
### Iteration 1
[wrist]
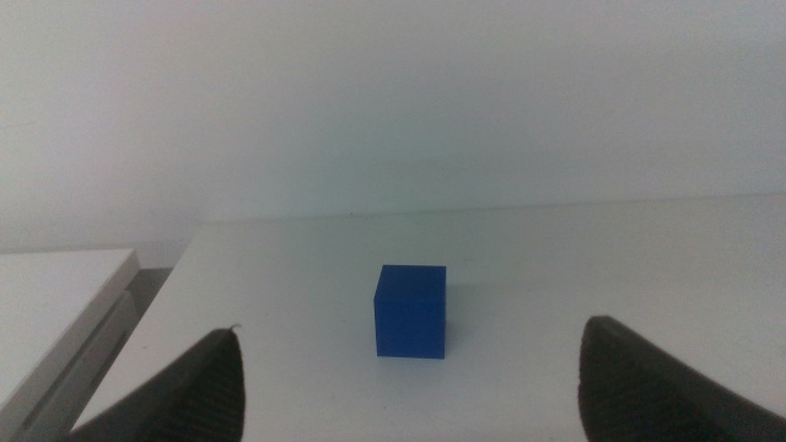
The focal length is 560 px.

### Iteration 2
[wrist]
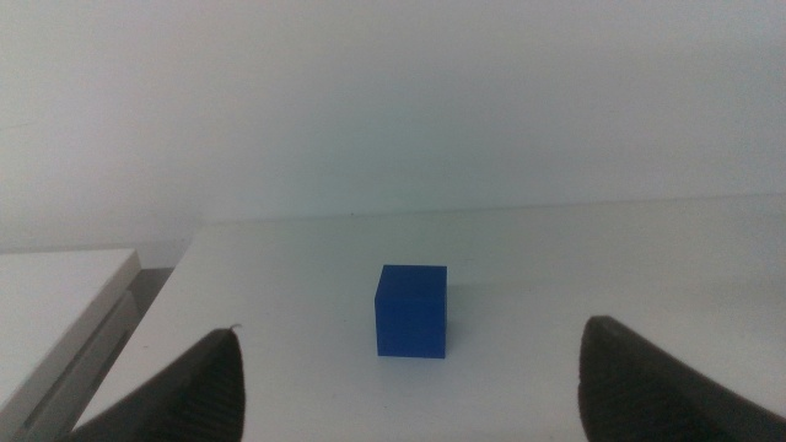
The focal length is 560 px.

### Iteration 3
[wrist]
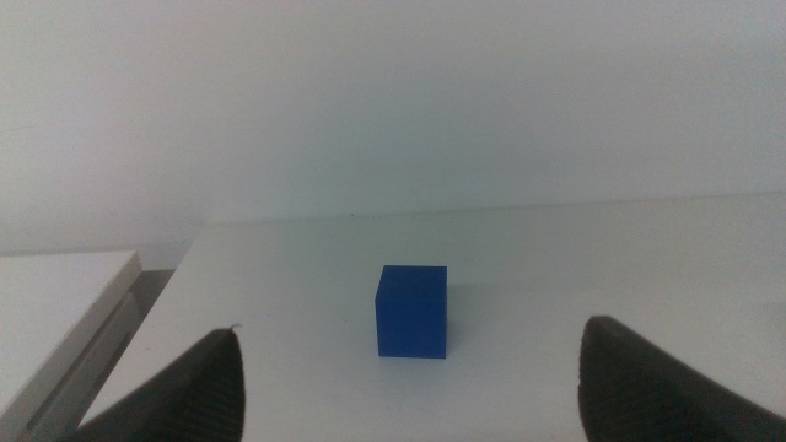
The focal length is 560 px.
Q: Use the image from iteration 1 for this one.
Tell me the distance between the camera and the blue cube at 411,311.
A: Looks like 40 cm.
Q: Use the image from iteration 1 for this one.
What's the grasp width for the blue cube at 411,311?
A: I'd say 5 cm.
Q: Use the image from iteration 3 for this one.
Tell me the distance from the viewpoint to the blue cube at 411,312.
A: Maybe 40 cm.
